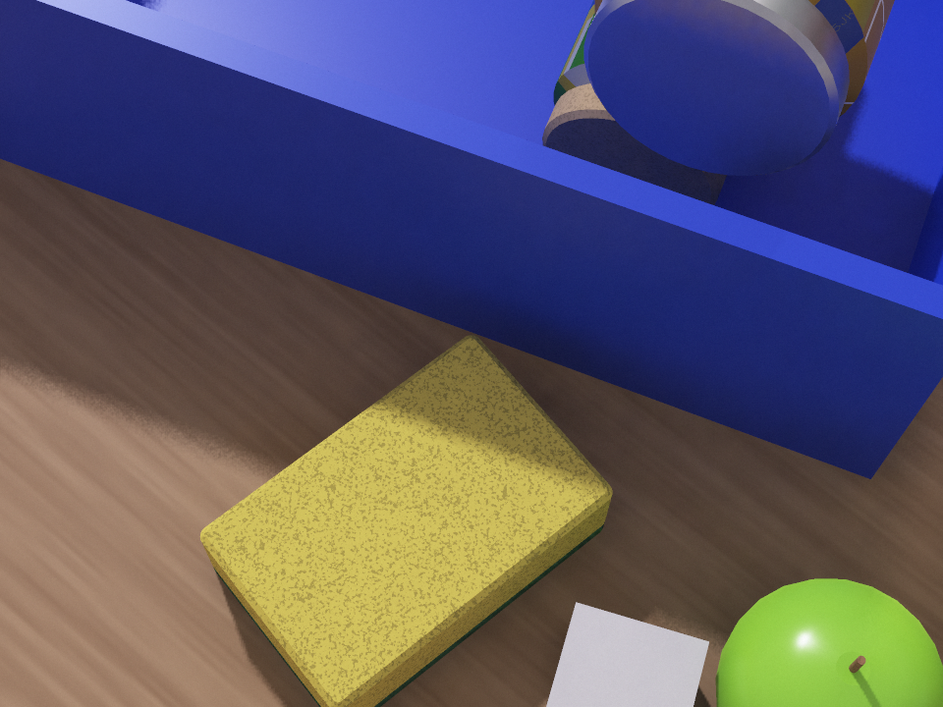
depth from camera for the sponge at (408,528)
(in millimetres) No need to be exact. Don't use digits. -> Five hundred four millimetres
depth from camera for the spot at pixel (325,679)
(in millimetres) No need to be exact. Don't use digits. -> Four hundred eighty-five millimetres
depth from camera for the spot at pixel (112,549)
(in millimetres) No need to be exact. Don't use digits. -> Five hundred thirty-eight millimetres
depth from camera for the spot at pixel (891,152)
(in millimetres) No need to be exact. Don't use digits. -> Five hundred ninety-eight millimetres
depth from camera for the spot at pixel (254,520)
(in millimetres) No need to be exact. Don't use digits. -> Five hundred four millimetres
depth from camera for the spot at pixel (243,466)
(in millimetres) No need to be exact. Don't use digits. -> Five hundred fifty millimetres
